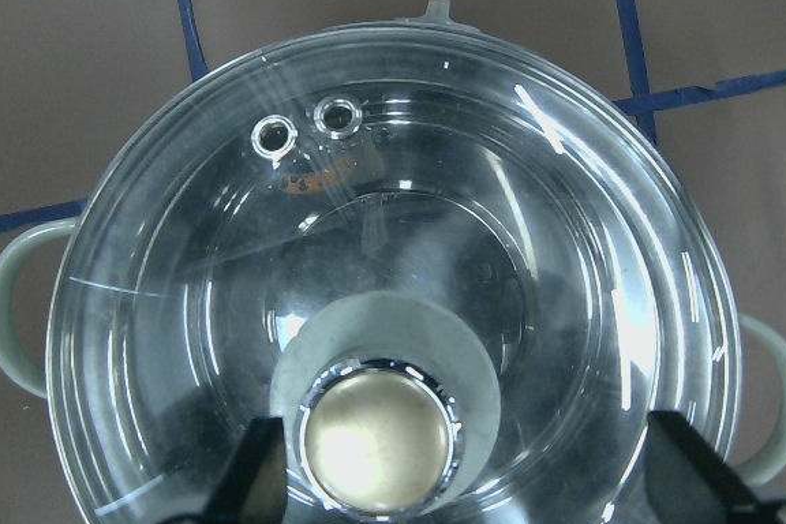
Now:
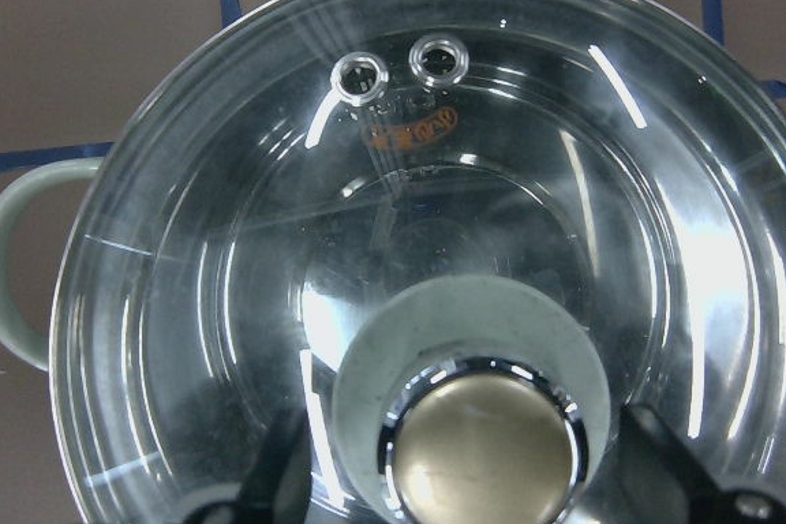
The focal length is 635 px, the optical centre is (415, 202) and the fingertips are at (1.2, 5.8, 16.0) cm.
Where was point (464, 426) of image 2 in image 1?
[360, 414]
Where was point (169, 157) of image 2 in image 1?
[133, 213]
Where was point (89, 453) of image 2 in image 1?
[87, 465]
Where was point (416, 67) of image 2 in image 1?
[320, 124]
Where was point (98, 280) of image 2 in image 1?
[84, 320]
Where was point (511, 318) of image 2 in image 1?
[409, 325]
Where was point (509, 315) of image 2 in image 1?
[407, 322]
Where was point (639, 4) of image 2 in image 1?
[512, 52]
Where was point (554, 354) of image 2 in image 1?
[447, 351]
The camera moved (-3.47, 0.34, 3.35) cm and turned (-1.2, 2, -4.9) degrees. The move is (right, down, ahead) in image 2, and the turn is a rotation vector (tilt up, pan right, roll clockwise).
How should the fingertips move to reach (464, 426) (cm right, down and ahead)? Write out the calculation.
Same point in image 1: (360, 414)
Lens distortion: small
With the camera's turn undone = (360, 414) rotated by (1.2, -2, 4.9) degrees = (321, 394)
Shift in x = 321 - 464 = -143 px
Pixels from centre = 321 - 415 = -94 px
Depth = (focal length * move right - pixels from centre * move ahead) / shift = (635 * (-3.47) - (-94) * 3.35) / (-143) = (-2203.45 - (-314.9)) / (-143) = -1888.55 / (-143) = 13.2 cm
Right of the camera = (x - centre x) * depth / focal length = (464 - 415) * 13.2 / 635 = 1.0 cm
Down from the camera = (y - centre y) * depth / focal length = (426 - 202) * 13.2 / 635 = 4.7 cm
Offset = (right, down, depth) - fingertips = (1.0, 4.7, 13.2) - (1.2, 5.8, 16.0) = (-0.2, -1.1, -2.8) cm
Between the fingers? maybe
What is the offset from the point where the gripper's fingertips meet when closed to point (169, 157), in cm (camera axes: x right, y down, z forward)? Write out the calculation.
Same point in image 1: (133, 213)
Lens distortion: small
With the camera's turn undone = (133, 213) rotated by (1.2, -2, 4.9) degrees = (107, 174)
Shift in x = 107 - 169 = -62 px
Pixels from centre = 107 - 415 = -308 px
Depth = (focal length * move right - pixels from centre * move ahead) / shift = (635 * (-3.47) - (-308) * 3.35) / (-62) = (-2203.45 - (-1031.8)) / (-62) = -1171.65 / (-62) = 18.9 cm
Right of the camera = (x - centre x) * depth / focal length = (169 - 415) * 18.9 / 635 = -7.3 cm
Down from the camera = (y - centre y) * depth / focal length = (157 - 202) * 18.9 / 635 = -1.3 cm
Offset = (right, down, depth) - fingertips = (-7.3, -1.3, 18.9) - (1.2, 5.8, 16.0) = (-8.5, -7.1, 2.9) cm
Between the fingers? no
